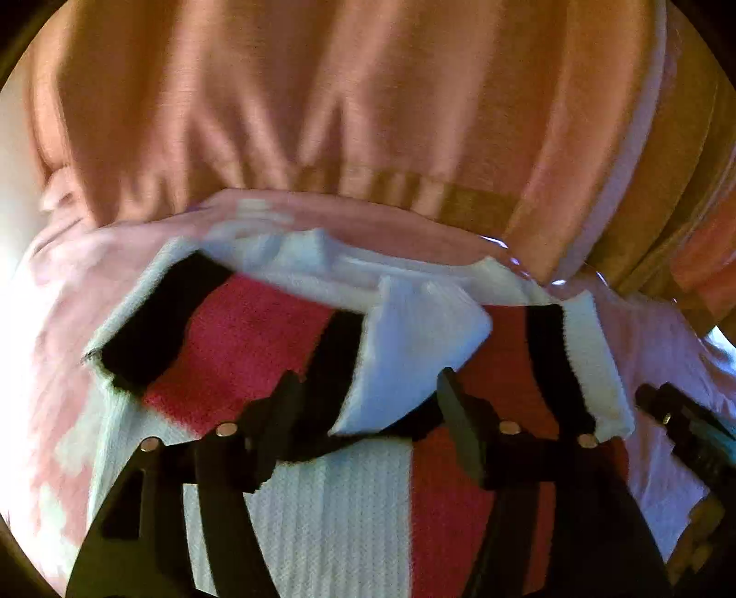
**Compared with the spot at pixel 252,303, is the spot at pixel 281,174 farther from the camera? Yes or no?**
yes

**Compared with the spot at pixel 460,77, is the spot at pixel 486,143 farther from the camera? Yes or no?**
yes

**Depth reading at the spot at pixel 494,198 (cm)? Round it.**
33

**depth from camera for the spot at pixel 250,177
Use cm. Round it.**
32

